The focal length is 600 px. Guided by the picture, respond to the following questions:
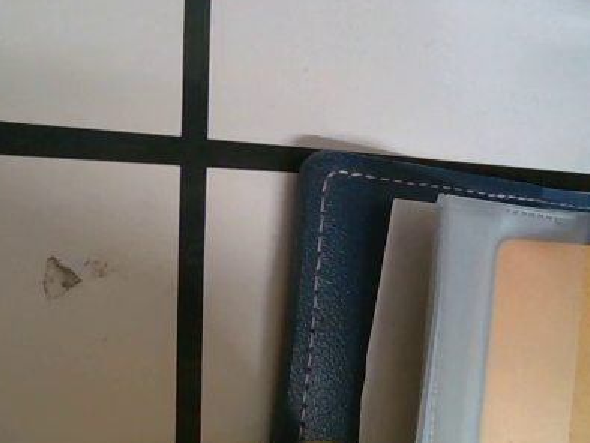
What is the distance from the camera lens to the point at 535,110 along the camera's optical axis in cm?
12.3

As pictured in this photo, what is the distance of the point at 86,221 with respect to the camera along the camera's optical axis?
0.075 metres

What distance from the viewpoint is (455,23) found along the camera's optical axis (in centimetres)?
10.9

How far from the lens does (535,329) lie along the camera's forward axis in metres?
0.116

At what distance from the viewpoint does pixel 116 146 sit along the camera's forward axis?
77mm

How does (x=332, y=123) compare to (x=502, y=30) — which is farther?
(x=502, y=30)

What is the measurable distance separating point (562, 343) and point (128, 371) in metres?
0.086

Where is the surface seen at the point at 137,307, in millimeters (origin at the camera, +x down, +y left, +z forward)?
(12, 21, 79)

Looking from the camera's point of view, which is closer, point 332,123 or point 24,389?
point 24,389

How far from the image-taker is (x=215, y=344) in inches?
3.39

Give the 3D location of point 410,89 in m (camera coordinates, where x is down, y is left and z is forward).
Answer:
(-0.023, -0.020, 0.104)

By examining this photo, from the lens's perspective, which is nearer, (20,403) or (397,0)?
(20,403)

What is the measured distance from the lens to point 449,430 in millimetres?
105

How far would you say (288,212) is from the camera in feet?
0.301

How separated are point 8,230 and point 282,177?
0.130ft

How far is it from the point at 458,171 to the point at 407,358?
34mm

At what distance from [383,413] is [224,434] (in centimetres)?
3.0

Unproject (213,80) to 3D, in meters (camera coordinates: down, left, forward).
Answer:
(-0.020, 0.011, 0.084)

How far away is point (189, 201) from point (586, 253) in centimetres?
8.4

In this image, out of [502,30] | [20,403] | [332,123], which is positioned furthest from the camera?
[502,30]

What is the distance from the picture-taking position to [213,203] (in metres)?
0.085

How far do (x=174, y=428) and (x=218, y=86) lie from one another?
49mm

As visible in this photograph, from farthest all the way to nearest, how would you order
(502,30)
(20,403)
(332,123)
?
(502,30)
(332,123)
(20,403)
